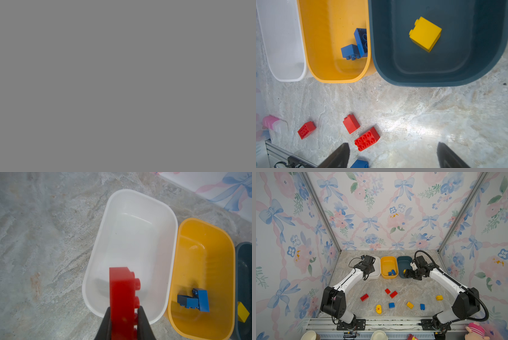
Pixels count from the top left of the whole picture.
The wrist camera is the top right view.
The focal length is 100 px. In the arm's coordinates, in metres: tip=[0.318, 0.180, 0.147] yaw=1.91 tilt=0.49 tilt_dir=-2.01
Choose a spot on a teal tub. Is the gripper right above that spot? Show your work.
Teal tub: at (375, 47)
Going straight down, the gripper lands at: (414, 107)
Offset right in the picture ≈ -0.053 m
Offset up in the picture ≈ 0.105 m
Picture right, in the arm's axes = (cos(yaw), sin(yaw)) = (cos(1.91), sin(1.91)) = (-0.333, 0.943)
Picture up, in the arm's axes = (-sin(yaw), cos(yaw)) = (-0.943, -0.333)
Move = offset right * picture right + offset up * picture up = -0.053 * (-0.333, 0.943) + 0.105 * (-0.943, -0.333) = (-0.081, -0.085) m
Target = tip + move = (0.318, 0.180) + (-0.081, -0.085) = (0.237, 0.095) m
Length of the move = sqrt((-0.081)^2 + (-0.085)^2) = 0.117 m
Lined up (within 0.02 m)? 0.117 >= 0.02, so no
